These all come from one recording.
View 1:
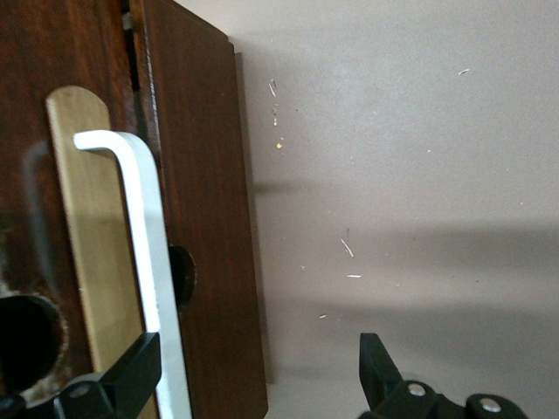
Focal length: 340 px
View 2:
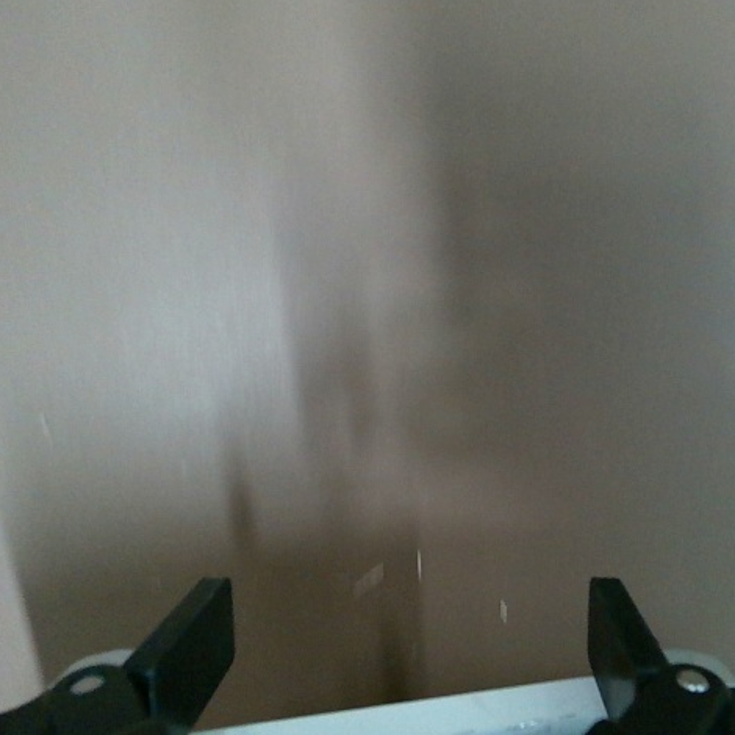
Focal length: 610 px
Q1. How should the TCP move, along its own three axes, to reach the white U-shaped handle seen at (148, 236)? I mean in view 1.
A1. Left by 48 millimetres / up by 54 millimetres / back by 14 millimetres.

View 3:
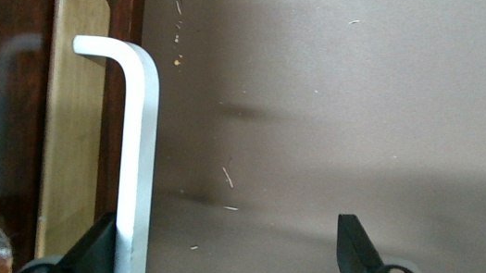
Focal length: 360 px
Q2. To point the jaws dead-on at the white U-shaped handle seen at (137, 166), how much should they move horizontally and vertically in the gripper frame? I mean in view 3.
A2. Left by 35 millimetres / up by 34 millimetres.

